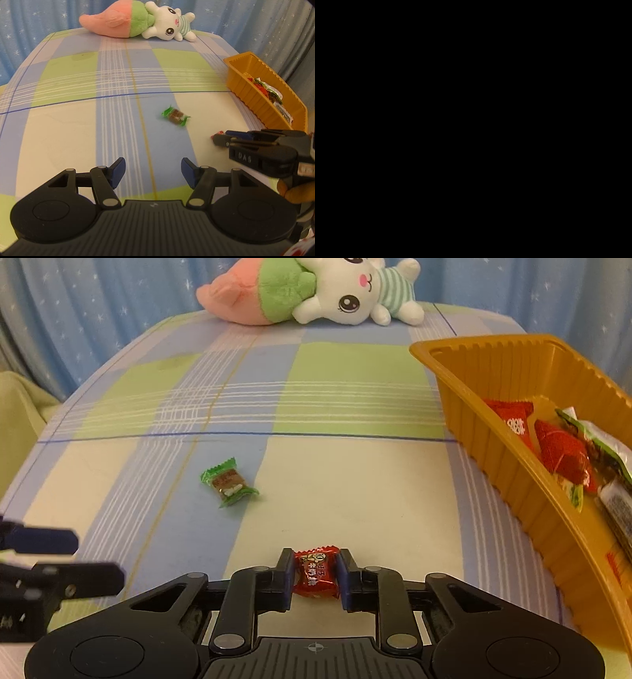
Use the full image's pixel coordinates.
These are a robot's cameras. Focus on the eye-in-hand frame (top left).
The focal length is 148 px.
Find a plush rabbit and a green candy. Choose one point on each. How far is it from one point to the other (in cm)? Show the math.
Plush rabbit: pixel (169, 25), depth ≈ 36.9 cm
Green candy: pixel (175, 117), depth ≈ 23.7 cm
Difference in the image plane ≈ 28.6 cm
Depth difference = 36.9 - 23.7 = 13.2 cm
Straight-line distance = sqrt(difference in the image plane^2 + depth difference^2) = sqrt(28.6^2 + 13.2^2) = 31.5 cm
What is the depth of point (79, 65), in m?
0.300
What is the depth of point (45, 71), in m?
0.281
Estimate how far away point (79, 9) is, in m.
0.421
